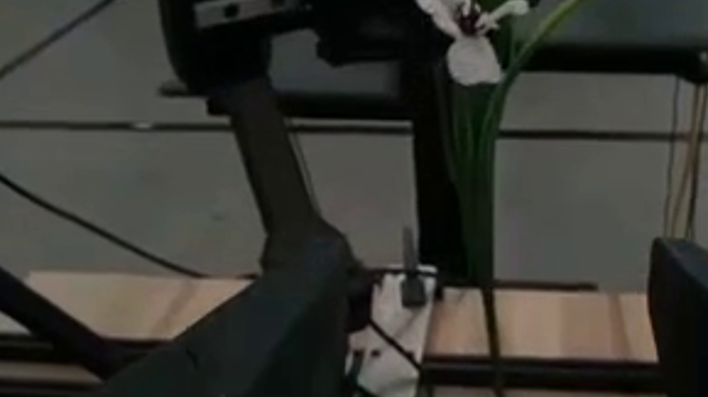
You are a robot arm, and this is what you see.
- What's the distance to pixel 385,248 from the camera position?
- It's 7.6 ft away.
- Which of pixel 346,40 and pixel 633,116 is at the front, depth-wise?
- Pixel 346,40 is in front.
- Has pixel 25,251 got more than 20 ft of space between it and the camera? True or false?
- False.
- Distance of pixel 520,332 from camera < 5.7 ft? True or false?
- True.
